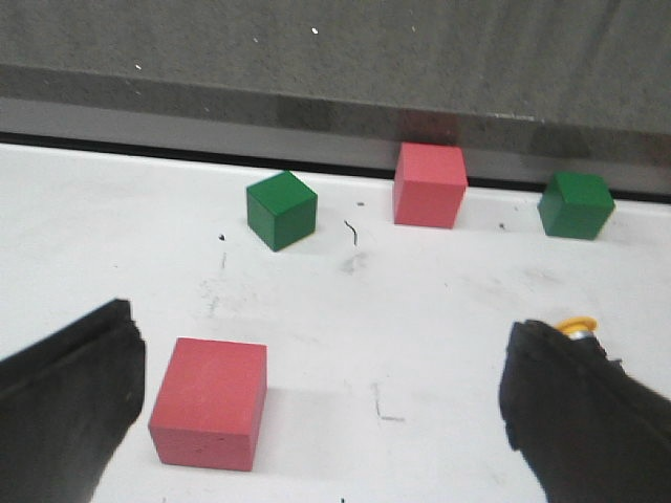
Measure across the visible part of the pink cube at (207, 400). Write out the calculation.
Real size ≈ 8.1 cm
Edge pixels: (202, 468), (213, 340)
Size in pixels = √((213 - 202)² + (468 - 340)²) = 128 px
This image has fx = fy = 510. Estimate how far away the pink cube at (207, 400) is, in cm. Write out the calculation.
Distance from the camera = focal length · real size / size in pixels = 510 · 8.1 / 128 = 32.3 cm
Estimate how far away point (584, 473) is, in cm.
7.9
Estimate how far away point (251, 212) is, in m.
0.480
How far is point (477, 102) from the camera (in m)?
0.519
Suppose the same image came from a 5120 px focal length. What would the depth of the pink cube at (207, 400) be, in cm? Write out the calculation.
Distance from the camera = focal length · real size / size in pixels = 5120 · 8.1 / 128 = 324.0 cm
